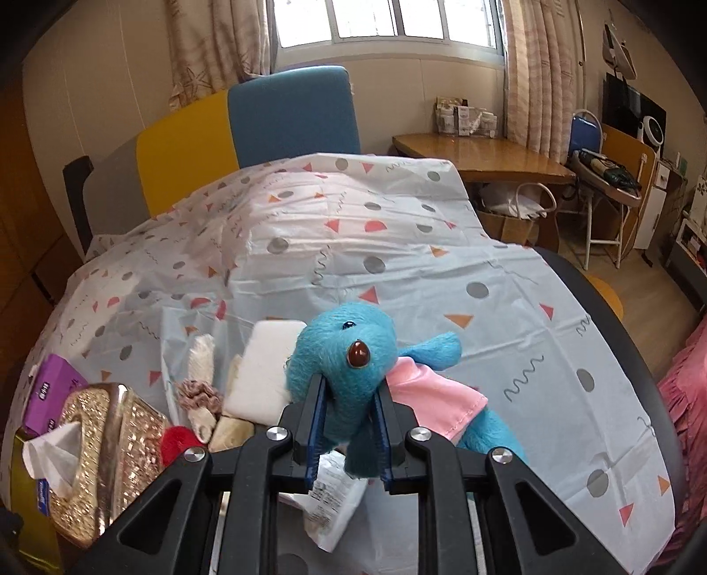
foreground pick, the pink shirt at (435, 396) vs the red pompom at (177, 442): pink shirt
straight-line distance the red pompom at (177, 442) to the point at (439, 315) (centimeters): 32.3
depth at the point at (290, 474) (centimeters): 6.5
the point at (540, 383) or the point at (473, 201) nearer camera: point at (540, 383)
